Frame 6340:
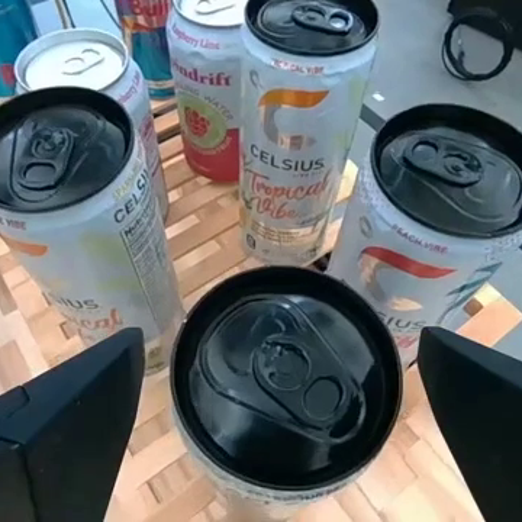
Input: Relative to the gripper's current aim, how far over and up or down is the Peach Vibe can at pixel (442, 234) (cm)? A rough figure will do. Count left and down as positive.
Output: (-5, -2)
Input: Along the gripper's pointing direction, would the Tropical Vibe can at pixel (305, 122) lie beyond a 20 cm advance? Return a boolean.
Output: False
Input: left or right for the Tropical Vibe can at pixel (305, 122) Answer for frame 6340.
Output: right
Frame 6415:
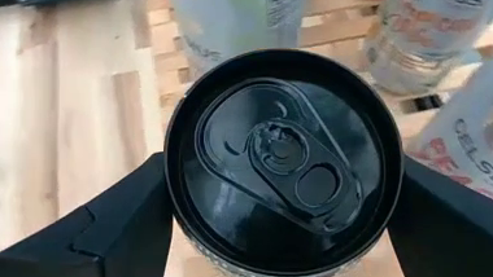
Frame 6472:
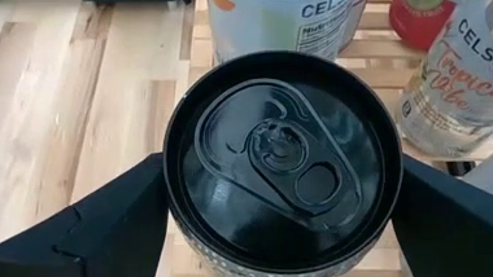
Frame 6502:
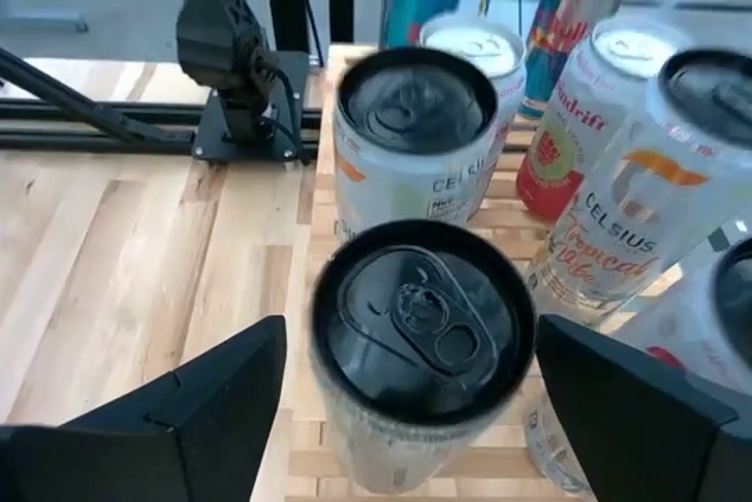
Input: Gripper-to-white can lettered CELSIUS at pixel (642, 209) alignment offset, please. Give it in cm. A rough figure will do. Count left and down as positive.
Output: (-10, -1)
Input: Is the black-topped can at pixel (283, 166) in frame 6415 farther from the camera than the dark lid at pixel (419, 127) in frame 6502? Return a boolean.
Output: False
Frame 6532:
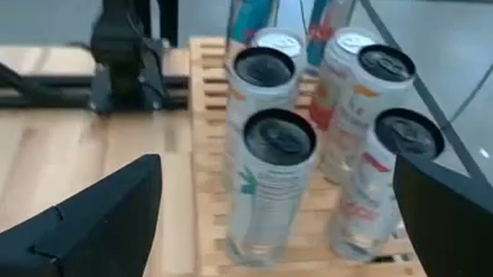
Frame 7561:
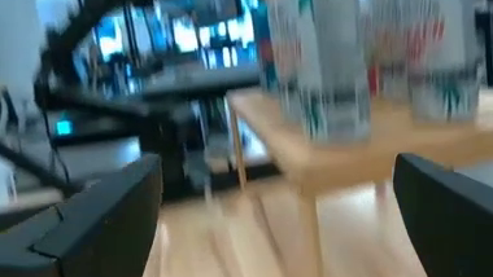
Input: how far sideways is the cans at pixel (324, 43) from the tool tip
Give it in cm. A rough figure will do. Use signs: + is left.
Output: -5
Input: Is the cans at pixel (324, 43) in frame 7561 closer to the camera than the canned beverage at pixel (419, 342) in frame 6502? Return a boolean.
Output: False
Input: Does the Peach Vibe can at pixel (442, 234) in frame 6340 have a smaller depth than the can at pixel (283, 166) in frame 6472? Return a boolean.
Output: False
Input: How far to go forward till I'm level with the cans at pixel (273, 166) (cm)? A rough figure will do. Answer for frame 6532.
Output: 15
